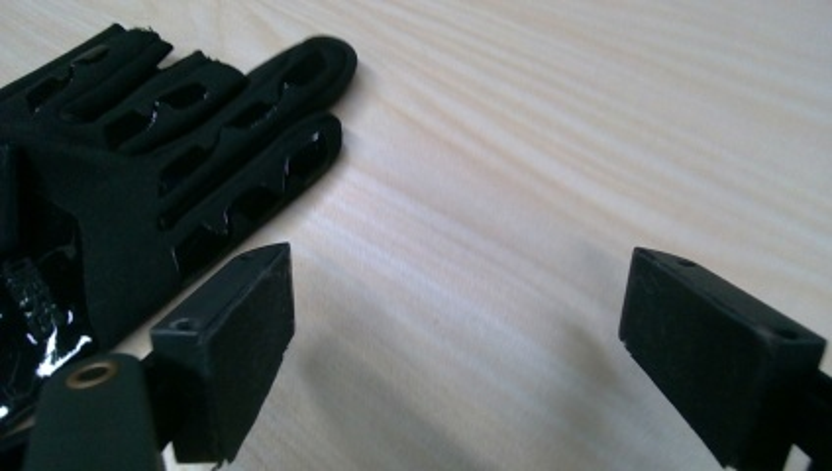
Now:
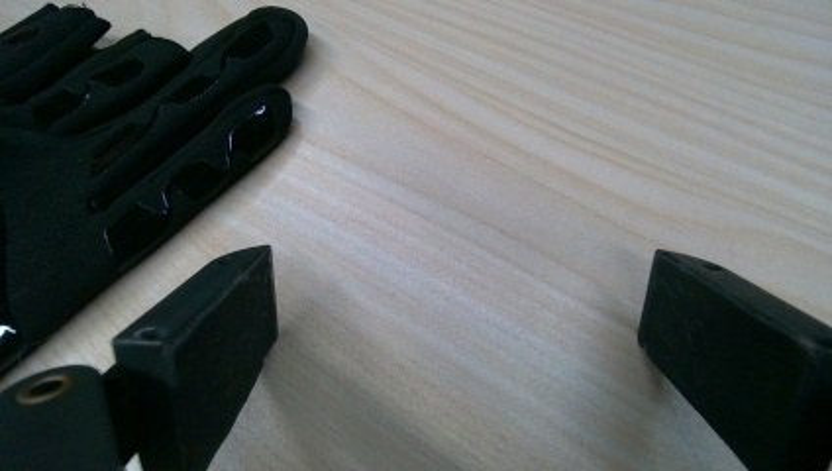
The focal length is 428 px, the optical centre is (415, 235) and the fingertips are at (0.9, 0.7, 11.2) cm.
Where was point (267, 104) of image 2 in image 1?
[321, 131]
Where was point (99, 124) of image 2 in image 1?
[164, 144]
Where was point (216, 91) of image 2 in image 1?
[275, 117]
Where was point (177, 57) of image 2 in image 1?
[236, 82]
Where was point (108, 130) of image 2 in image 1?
[174, 151]
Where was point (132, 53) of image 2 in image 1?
[194, 77]
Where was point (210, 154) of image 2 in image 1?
[269, 178]
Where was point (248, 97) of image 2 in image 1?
[304, 124]
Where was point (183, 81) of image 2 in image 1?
[243, 106]
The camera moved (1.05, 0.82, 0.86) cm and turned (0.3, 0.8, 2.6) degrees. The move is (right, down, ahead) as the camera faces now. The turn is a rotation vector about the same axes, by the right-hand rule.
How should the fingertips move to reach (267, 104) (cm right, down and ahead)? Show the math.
In image 1: (321, 131)
Lens distortion: small
Corrected for the turn = (321, 131) rotated by (-0.3, -0.8, -2.6) degrees = (310, 138)
Shift in x = 310 − 267 = 43 px
Pixels from centre = 310 − 415 = -105 px
Depth = (focal length × move right − pixels from centre × move ahead) ÷ shift = (428 × 1.05 − (-105) × 0.86) ÷ 43 = (449.4 − (-90.3)) ÷ 43 = 539.7 ÷ 43 = 12.6 cm
Right of the camera = (x − centre x) × depth ÷ focal length = (267 − 415) × 12.6 ÷ 428 = -4.4 cm
Down from the camera = (y − centre y) × depth ÷ focal length = (104 − 235) × 12.6 ÷ 428 = -3.9 cm
From the fingertips = (right, down, depth) − fingertips = (-4.4, -3.9, 12.6) − (0.9, 0.7, 11.2) = (-5.3, -4.6, 1.4) cm
Would closing now pinch that exact spot? no
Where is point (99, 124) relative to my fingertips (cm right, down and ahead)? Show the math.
In image 1: (164, 144)
Lens distortion: small
Corrected for the turn = (164, 144) rotated by (-0.3, -0.8, -2.6) degrees = (152, 157)
Shift in x = 152 − 99 = 53 px
Pixels from centre = 152 − 415 = -263 px
Depth = (focal length × move right − pixels from centre × move ahead) ÷ shift = (428 × 1.05 − (-263) × 0.86) ÷ 53 = (449.4 − (-226.18)) ÷ 53 = 675.58 ÷ 53 = 12.7 cm
Right of the camera = (x − centre x) × depth ÷ focal length = (99 − 415) × 12.7 ÷ 428 = -9.4 cm
Down from the camera = (y − centre y) × depth ÷ focal length = (124 − 235) × 12.7 ÷ 428 = -3.3 cm
From the fingertips = (right, down, depth) − fingertips = (-9.4, -3.3, 12.7) − (0.9, 0.7, 11.2) = (-10.3, -4.0, 1.5) cm
Would closing now pinch that exact spot? no
